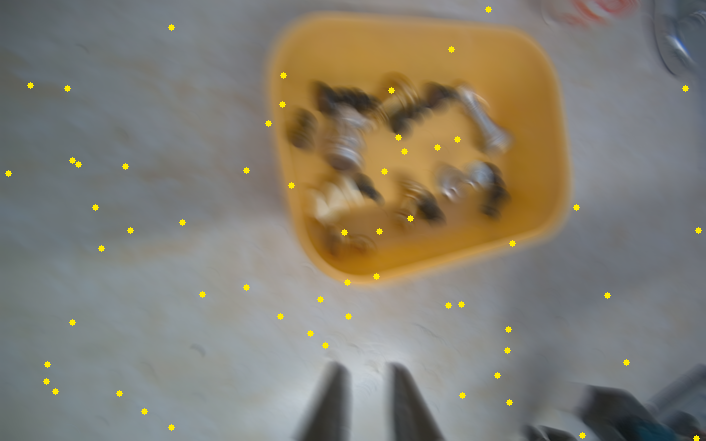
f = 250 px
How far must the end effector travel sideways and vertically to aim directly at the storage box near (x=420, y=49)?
Right 1.9 inches, up 4.7 inches
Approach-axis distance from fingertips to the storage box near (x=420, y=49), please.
Approx. 6.7 inches
